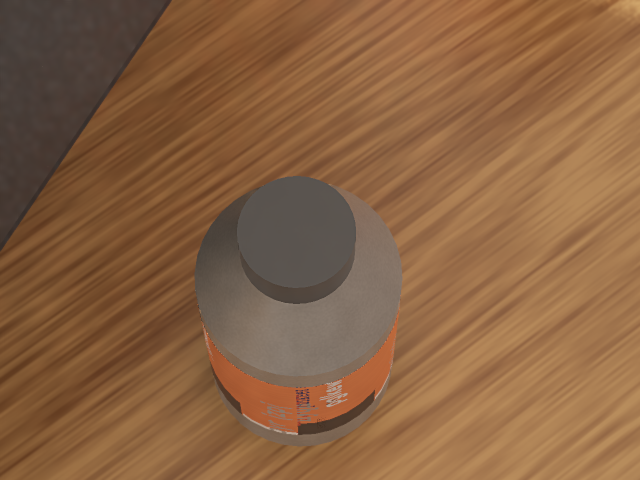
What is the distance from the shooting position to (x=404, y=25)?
1.990ft

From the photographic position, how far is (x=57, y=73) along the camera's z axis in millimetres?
510

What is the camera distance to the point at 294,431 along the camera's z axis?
1.774ft

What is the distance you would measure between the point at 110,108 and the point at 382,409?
0.438 ft

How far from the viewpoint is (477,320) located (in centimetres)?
57.2

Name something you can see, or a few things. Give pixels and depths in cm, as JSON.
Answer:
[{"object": "bottle", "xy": [299, 309], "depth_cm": 47.0}]

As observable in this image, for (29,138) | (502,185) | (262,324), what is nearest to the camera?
(262,324)

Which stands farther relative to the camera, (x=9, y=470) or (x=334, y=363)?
(x=9, y=470)

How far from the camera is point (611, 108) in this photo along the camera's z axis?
0.60m

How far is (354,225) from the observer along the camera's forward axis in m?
0.46

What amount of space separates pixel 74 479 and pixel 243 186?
0.11 meters

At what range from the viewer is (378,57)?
603mm

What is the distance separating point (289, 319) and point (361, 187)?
12.2 centimetres

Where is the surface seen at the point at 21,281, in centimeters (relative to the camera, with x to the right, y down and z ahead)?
(-9.4, 1.3, 57.7)

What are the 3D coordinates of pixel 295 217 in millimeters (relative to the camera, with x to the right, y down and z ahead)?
(-6, -6, 462)

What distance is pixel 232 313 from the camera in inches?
18.89

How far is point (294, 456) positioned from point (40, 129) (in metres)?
0.12

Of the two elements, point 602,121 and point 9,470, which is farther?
point 602,121
